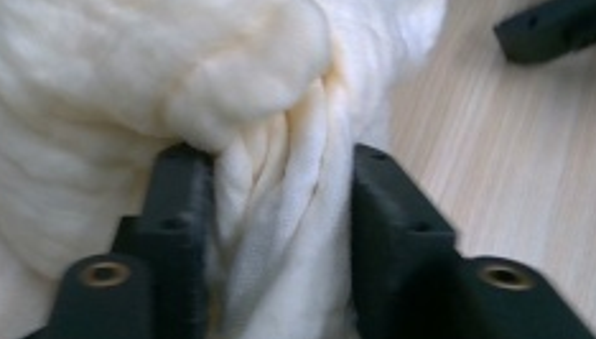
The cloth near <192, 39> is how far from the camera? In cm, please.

8.7 cm

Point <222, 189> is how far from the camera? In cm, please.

9.1 cm

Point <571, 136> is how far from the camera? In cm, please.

19.9 cm

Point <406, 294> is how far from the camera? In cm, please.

7.9 cm

